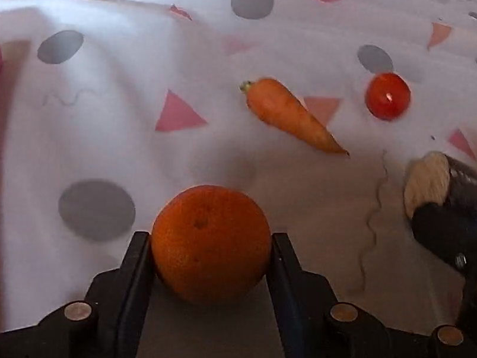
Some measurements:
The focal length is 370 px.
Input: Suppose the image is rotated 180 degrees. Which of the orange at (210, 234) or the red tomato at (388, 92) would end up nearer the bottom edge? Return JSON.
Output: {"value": "the red tomato"}
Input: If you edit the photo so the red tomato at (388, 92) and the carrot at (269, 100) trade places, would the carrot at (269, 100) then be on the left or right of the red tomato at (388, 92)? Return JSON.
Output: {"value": "right"}
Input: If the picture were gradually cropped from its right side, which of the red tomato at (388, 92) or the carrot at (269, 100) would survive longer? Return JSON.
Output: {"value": "the carrot"}
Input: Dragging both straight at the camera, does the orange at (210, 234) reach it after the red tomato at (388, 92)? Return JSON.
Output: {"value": "no"}
